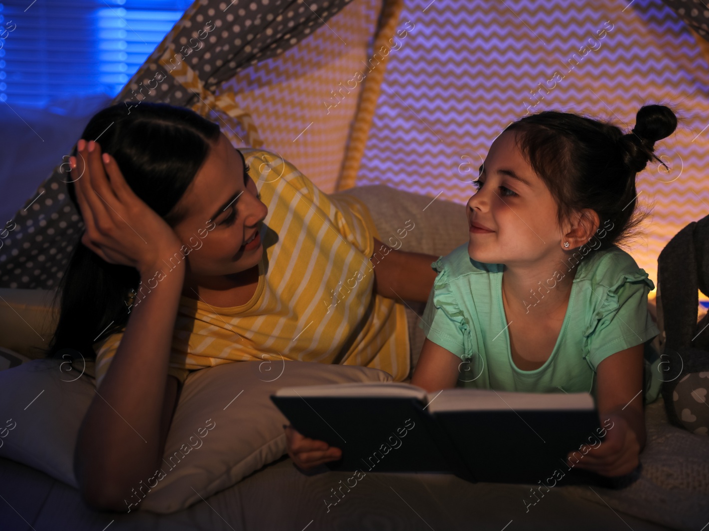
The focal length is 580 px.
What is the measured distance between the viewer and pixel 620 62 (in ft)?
5.83

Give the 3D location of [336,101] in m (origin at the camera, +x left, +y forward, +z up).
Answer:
(0.06, 1.98, 0.56)

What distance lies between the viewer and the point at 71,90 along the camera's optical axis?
216 cm

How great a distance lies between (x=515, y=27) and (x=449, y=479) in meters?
1.45

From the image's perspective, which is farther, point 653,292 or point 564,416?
point 653,292

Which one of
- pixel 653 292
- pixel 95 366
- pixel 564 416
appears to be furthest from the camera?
pixel 653 292

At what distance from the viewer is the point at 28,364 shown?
122 centimetres

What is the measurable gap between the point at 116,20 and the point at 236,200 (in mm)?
1487

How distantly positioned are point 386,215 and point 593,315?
647mm

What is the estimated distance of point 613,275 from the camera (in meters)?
1.08

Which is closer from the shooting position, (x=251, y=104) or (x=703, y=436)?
(x=703, y=436)

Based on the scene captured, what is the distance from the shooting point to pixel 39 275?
1.61 m

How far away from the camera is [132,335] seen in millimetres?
937

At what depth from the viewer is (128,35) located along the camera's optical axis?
84.3 inches

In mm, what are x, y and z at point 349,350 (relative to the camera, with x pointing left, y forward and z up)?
(11, 1300, -192)

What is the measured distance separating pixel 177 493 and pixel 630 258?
94cm

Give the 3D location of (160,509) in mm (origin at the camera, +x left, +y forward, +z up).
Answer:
(299, 893, -375)

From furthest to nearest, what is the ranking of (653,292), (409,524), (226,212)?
(653,292)
(226,212)
(409,524)

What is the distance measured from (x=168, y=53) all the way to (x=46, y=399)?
92 cm

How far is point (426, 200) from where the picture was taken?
1.62 metres

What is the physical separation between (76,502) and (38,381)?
0.31 m

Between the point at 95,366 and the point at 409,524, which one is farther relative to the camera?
the point at 95,366

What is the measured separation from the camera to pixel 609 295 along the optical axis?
1.05 meters
